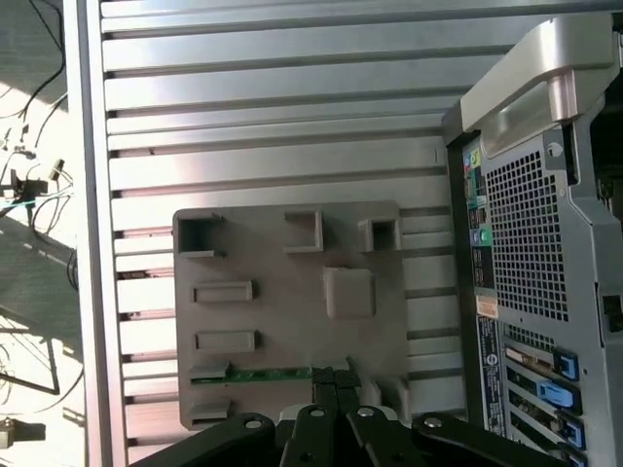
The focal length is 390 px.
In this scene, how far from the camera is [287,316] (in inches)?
14.31

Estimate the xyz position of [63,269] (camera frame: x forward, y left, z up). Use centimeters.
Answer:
(118.5, 76.3, -9.3)

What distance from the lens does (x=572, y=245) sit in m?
0.224

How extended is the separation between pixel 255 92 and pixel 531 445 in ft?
1.301

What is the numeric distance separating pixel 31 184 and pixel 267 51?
3.775 ft

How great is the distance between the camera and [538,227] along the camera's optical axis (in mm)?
257

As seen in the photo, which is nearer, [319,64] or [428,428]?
[428,428]

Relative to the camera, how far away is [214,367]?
352mm

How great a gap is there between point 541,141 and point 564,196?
1.62 inches

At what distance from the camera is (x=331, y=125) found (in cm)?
37.8

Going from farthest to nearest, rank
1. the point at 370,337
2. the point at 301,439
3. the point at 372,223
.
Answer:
the point at 370,337 > the point at 372,223 > the point at 301,439

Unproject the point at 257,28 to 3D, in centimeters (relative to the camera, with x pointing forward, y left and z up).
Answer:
(38.6, 5.3, 21.2)

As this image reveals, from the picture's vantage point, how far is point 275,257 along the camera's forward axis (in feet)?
1.199

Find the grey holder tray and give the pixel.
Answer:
(293, 244)

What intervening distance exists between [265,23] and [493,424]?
444 millimetres

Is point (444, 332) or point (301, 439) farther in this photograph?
point (444, 332)

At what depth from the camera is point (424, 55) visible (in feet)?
1.271

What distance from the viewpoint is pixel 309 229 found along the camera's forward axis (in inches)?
14.37
